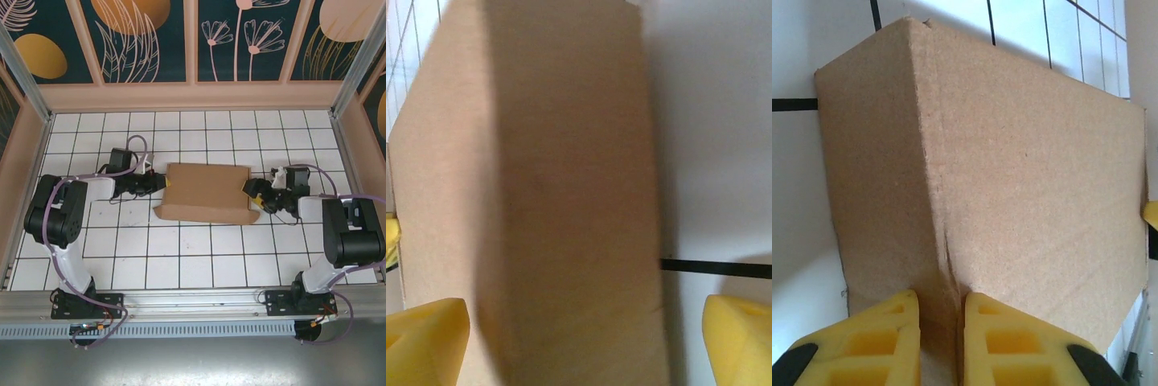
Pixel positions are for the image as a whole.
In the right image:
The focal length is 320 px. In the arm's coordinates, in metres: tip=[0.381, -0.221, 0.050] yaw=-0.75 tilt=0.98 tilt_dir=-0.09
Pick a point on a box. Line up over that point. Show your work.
Box: pixel (1015, 186)
Spot straight below the gripper: (866, 293)
Error right in the image ≈ 0.035 m
Error up in the image ≈ 0.039 m
Image right, in the arm's axes = (cos(yaw), sin(yaw)) = (cos(-0.75), sin(-0.75)) = (0.732, -0.682)
Image up, in the arm's axes = (-sin(yaw), cos(yaw)) = (0.682, 0.732)
Move = error right · image right + error up · image up = 0.035 · (0.732, -0.682) + 0.039 · (0.682, 0.732) = (0.052, 0.005) m
Goal = tip + move = (0.381, -0.221) + (0.052, 0.005) = (0.433, -0.216) m
Distance to move = √(0.052² + 0.005²) = 0.052 m
Lined up before the move (within 0.02 m)? 0.052 ≥ 0.02, so no
